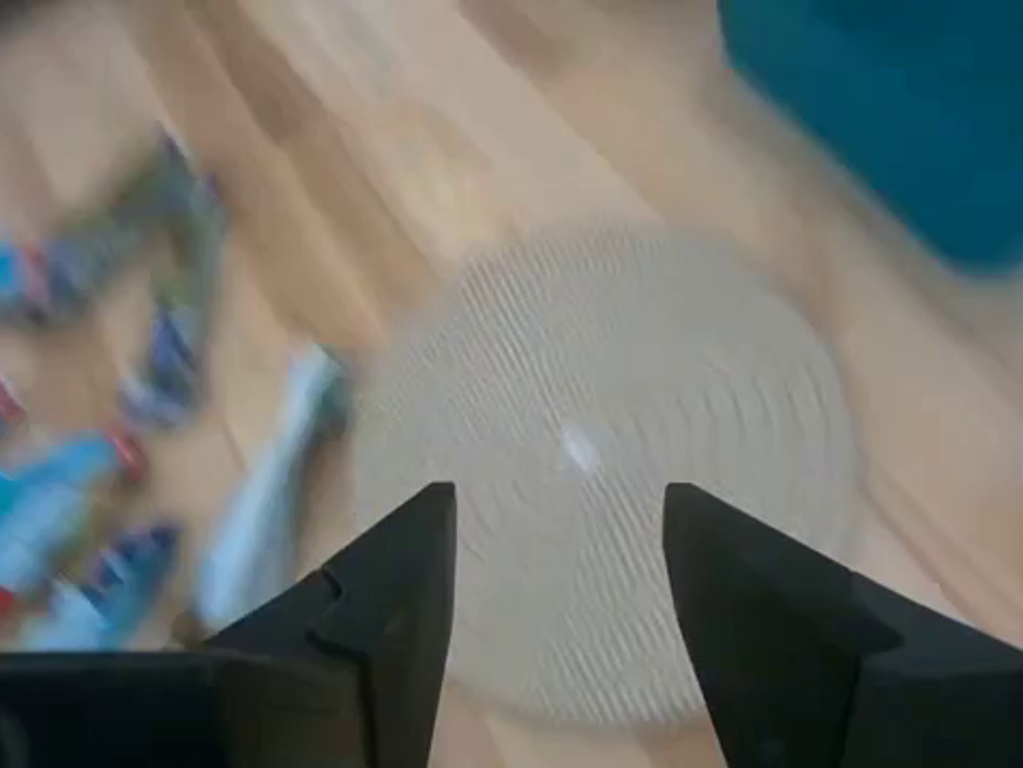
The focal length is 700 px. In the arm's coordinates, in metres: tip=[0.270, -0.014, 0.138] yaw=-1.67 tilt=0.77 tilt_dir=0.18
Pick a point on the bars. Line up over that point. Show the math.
Bars: at (22, 494)
Where the gripper would land: (635, 597)
Error right in the image ~ -0.265 m
Error up in the image ~ 0.047 m
Image right, in the arm's axes = (cos(yaw), sin(yaw)) = (cos(-1.67), sin(-1.67)) = (-0.099, -0.995)
Image up, in the arm's axes = (-sin(yaw), cos(yaw)) = (0.995, -0.099)
Move = error right * image right + error up * image up = -0.265 * (-0.099, -0.995) + 0.047 * (0.995, -0.099) = (0.073, 0.259) m
New position = tip + move = (0.270, -0.014) + (0.073, 0.259) = (0.343, 0.245) m
Length of the move = sqrt(0.073**2 + 0.259**2) = 0.269 m
Lined up before moving (within 0.02 m)? 0.269 >= 0.02, so no
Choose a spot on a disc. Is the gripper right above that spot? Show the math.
Disc: at (612, 449)
Where the gripper would land: (635, 597)
Error right in the image ~ -0.005 m
Error up in the image ~ 0.055 m
Image right, in the arm's axes = (cos(yaw), sin(yaw)) = (cos(-1.67), sin(-1.67)) = (-0.099, -0.995)
Image up, in the arm's axes = (-sin(yaw), cos(yaw)) = (0.995, -0.099)
Move = error right * image right + error up * image up = -0.005 * (-0.099, -0.995) + 0.055 * (0.995, -0.099) = (0.055, 0.000) m
New position = tip + move = (0.270, -0.014) + (0.055, 0.000) = (0.325, -0.014) m
Length of the move = sqrt(0.055**2 + 0.000**2) = 0.055 m
Lined up (within 0.02 m)? 0.055 >= 0.02, so no
